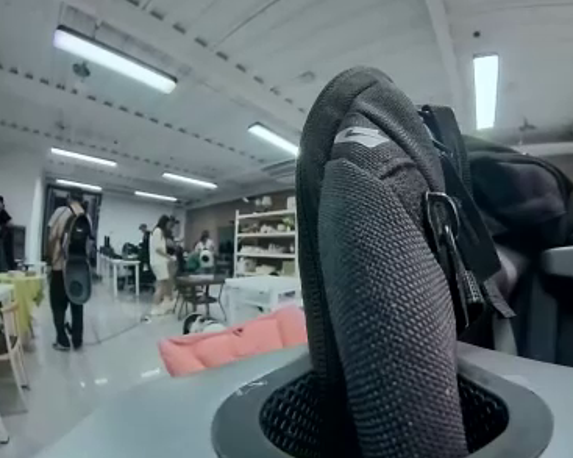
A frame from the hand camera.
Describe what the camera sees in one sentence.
A dark textured fabric item with a metal clip beside it stands up close in a round black-rimmed opening, with people, tables and shelves in a bright room behind it.
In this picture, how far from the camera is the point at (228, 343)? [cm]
81 cm.
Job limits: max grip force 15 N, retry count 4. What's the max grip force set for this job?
15 N
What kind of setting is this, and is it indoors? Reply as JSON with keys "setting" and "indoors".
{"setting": "large open room with tables and shelves", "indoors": true}
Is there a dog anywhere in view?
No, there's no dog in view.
